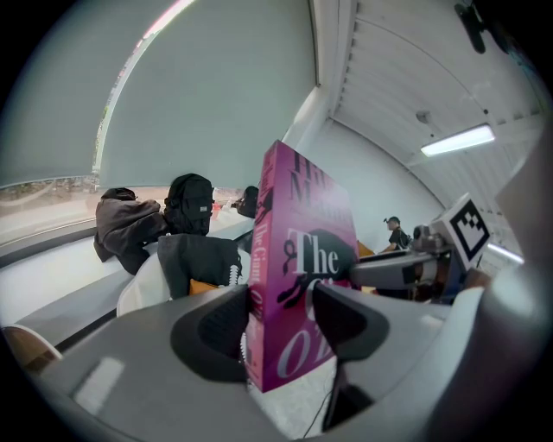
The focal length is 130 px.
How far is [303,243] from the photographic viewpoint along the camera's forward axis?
4.00 inches

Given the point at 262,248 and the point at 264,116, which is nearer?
the point at 262,248

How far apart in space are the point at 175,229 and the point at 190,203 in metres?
0.187

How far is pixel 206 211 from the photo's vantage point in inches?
34.03

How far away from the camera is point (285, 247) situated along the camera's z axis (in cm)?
9.4

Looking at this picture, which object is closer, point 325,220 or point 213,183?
point 325,220

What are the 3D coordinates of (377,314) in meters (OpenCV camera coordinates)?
(0.041, 0.040, 0.040)

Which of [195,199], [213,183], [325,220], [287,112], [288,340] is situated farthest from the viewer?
[287,112]

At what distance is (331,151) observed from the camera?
244.7 centimetres

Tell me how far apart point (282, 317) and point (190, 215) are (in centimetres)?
88.8

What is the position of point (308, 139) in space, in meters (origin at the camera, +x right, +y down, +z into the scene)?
(0.460, -1.362, 1.946)

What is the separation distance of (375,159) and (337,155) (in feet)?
2.819

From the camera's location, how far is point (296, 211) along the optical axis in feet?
0.345

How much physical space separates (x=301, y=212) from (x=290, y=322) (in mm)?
85

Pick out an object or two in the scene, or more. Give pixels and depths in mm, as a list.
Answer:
- book [305,258]: 99 mm

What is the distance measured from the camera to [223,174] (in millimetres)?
1065

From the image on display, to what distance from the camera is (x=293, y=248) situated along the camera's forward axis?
9.6 centimetres

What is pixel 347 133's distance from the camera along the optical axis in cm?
229.5
